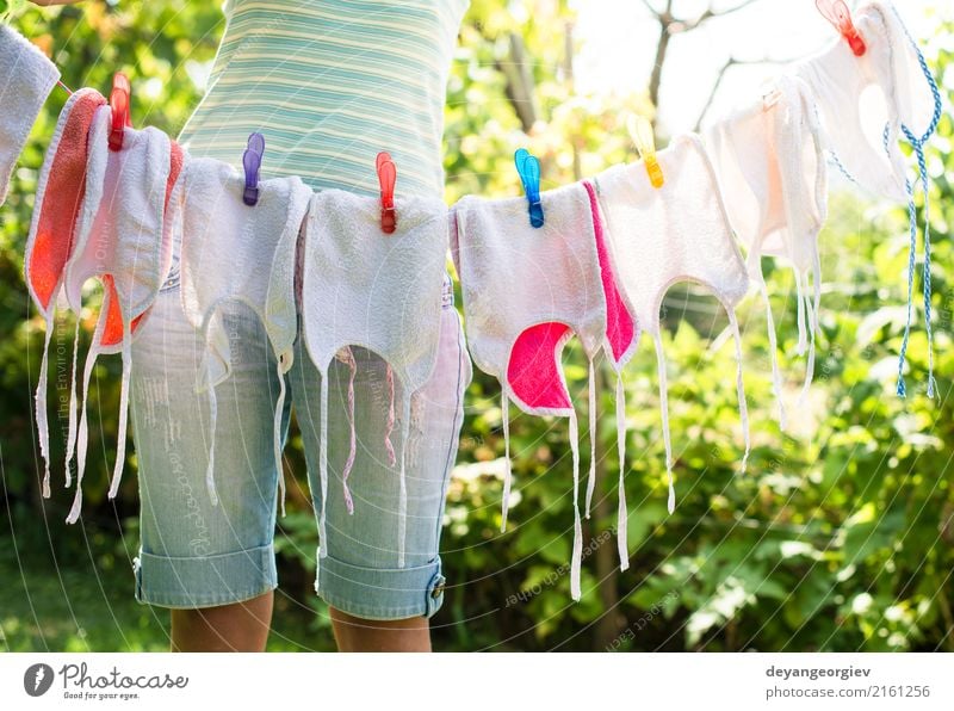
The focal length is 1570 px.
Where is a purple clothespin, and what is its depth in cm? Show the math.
Position in the image: (253, 167)
Edge pixels: (249, 206), (255, 133)
Apparent size = √((255 − 249)² + (206 − 133)²) = 73 px
Real size ≈ 7.3 cm
Depth = focal length × real size / apparent size = 1570 × 7.3 / 73 = 157.0 cm
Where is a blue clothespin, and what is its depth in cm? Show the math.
Position in the image: (531, 184)
Edge pixels: (524, 148), (539, 227)
Apparent size = √((539 − 524)² + (227 − 148)²) = 80 px
Real size ≈ 8.0 cm
Depth = focal length × real size / apparent size = 1570 × 8.0 / 80 = 157.0 cm
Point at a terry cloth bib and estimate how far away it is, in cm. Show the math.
Position in the image: (541, 310)
Edge pixels: (524, 199), (577, 597)
Apparent size = √((577 − 524)² + (597 − 199)²) = 402 px
Real size ≈ 40.5 cm
Depth = focal length × real size / apparent size = 1570 × 40.5 / 402 = 158.2 cm
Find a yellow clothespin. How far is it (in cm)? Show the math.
Position in the image: (645, 148)
Edge pixels: (633, 113), (660, 187)
Apparent size = √((660 − 633)² + (187 − 113)²) = 79 px
Real size ≈ 7.8 cm
Depth = focal length × real size / apparent size = 1570 × 7.8 / 79 = 155.0 cm
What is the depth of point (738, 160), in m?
1.575
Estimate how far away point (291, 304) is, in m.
1.540
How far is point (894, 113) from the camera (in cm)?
159.4
